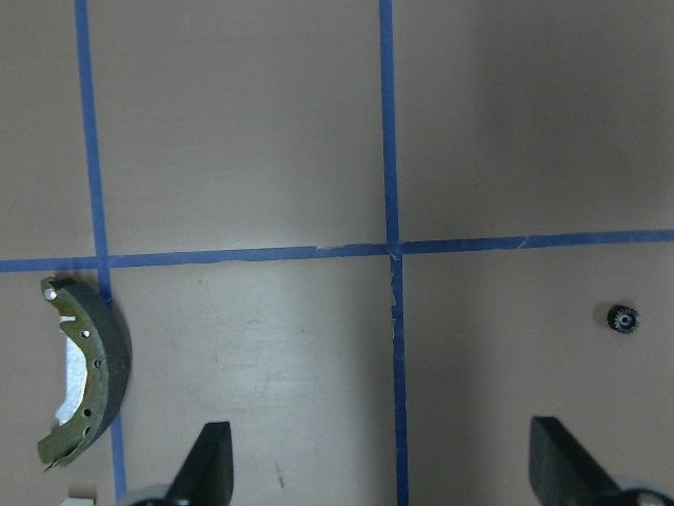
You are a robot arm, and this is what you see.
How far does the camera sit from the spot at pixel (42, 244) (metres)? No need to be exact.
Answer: 0.40 m
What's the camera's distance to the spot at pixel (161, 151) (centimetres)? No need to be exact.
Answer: 39 cm
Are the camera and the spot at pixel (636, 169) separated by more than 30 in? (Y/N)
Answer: N
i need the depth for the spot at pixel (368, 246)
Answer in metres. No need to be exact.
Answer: 0.40 m
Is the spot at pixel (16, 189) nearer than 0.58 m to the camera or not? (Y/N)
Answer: Y
